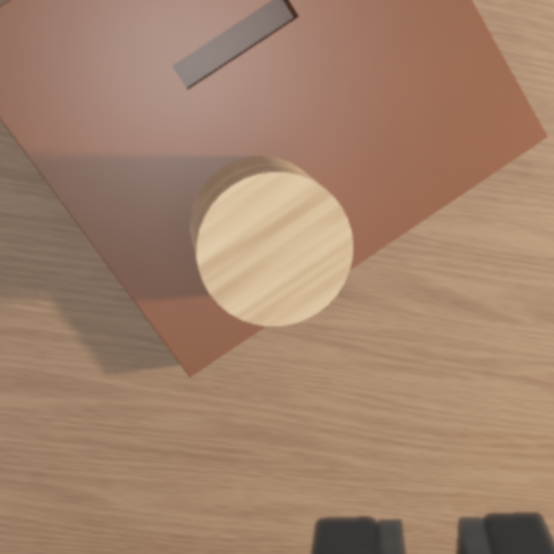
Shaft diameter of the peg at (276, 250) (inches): 2.1
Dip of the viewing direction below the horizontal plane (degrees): 75
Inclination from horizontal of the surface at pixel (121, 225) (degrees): 0
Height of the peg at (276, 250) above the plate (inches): 1.9
